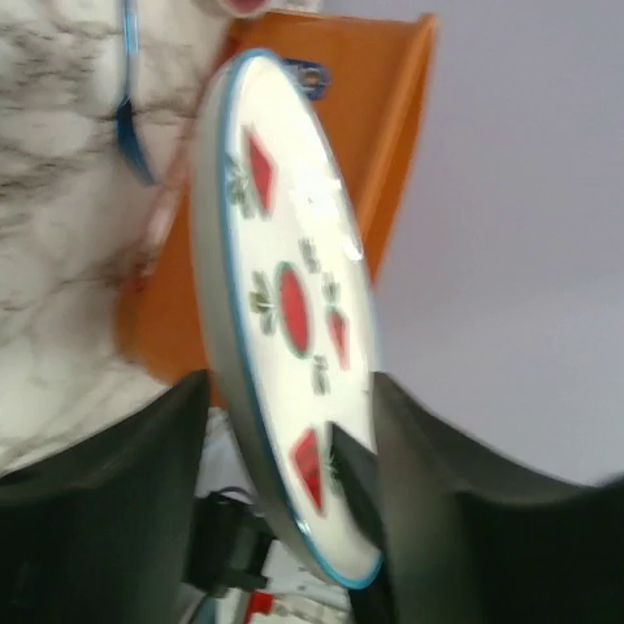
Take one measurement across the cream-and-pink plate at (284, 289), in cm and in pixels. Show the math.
Actual span ≈ 17.1 cm
Edge pixels: (243, 54), (333, 580)
Apparent span = √((333 − 243)² + (580 − 54)²) = 534 px
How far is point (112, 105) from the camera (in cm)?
32.3
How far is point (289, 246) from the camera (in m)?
0.223
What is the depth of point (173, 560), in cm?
10.5
